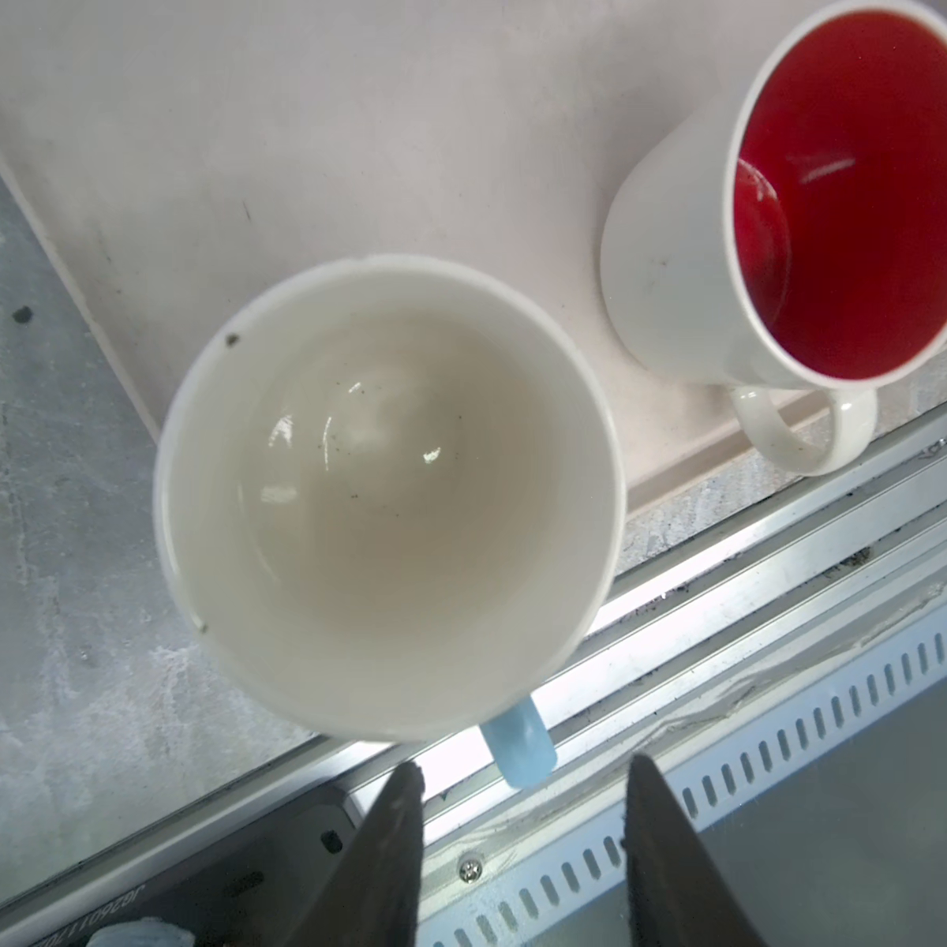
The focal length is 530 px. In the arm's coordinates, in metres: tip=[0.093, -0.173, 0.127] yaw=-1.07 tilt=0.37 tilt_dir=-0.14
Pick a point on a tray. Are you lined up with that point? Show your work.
Tray: at (219, 143)
Where the gripper would land: (494, 740)
Gap right in the picture ≈ -0.066 m
Gap up in the picture ≈ 0.136 m
Picture right, in the arm's axes = (cos(yaw), sin(yaw)) = (cos(-1.07), sin(-1.07)) = (0.480, -0.877)
Picture up, in the arm's axes = (-sin(yaw), cos(yaw)) = (0.877, 0.480)
Move = gap right × picture right + gap up × picture up = -0.066 × (0.480, -0.877) + 0.136 × (0.877, 0.480) = (0.088, 0.123) m
Goal = tip + move = (0.093, -0.173) + (0.088, 0.123) = (0.181, -0.050) m
Distance to move = √(0.088² + 0.123²) = 0.151 m
Lined up (within 0.02 m)? 0.151 ≥ 0.02, so no
